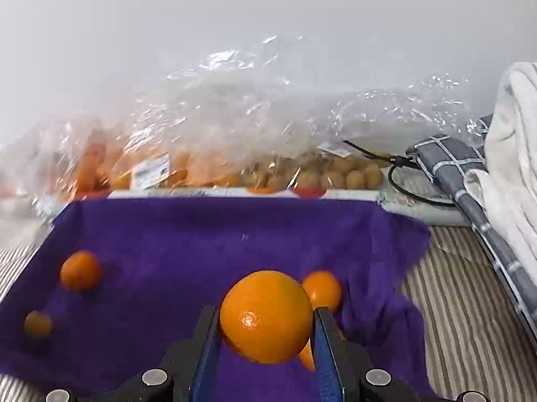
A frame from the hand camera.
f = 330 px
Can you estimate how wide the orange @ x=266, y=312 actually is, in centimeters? About 3.1 centimeters
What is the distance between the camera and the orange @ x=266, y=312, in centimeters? About 10.3 centimeters
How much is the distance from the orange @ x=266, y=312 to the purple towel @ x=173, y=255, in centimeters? About 21.6 centimeters
